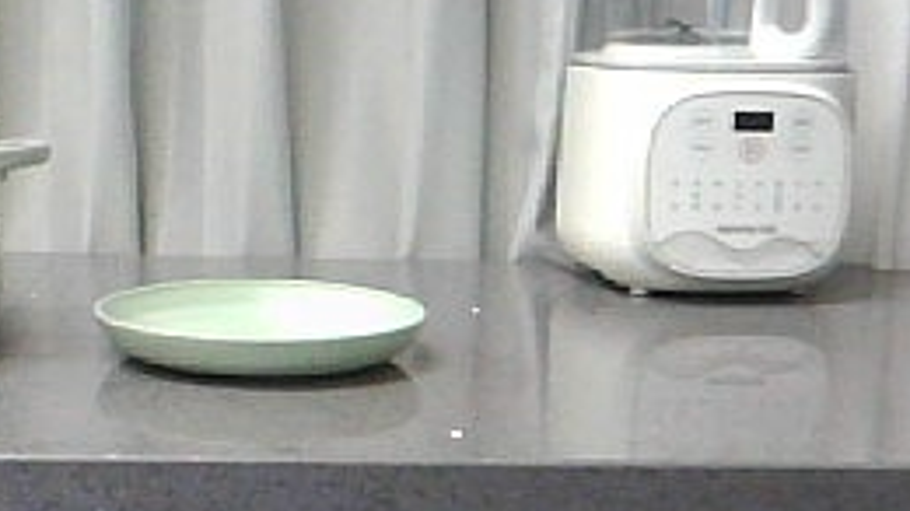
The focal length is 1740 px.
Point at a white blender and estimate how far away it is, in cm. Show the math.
Position in the image: (705, 82)
Edges: (577, 28), (846, 38)
Size in the image = sqrt((846 - 577)^2 + (38 - 28)^2) = 269 px
True size: about 20.0 cm
Depth = focal length * true size / size in the image = 1740 * 20.0 / 269 = 129.4 cm
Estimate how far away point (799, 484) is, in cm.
83.3
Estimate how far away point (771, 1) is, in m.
1.27
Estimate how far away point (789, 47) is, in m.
1.27
